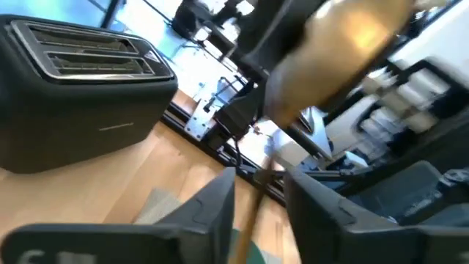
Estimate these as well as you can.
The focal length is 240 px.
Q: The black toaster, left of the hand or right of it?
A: left
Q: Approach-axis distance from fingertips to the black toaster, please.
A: around 18.3 cm
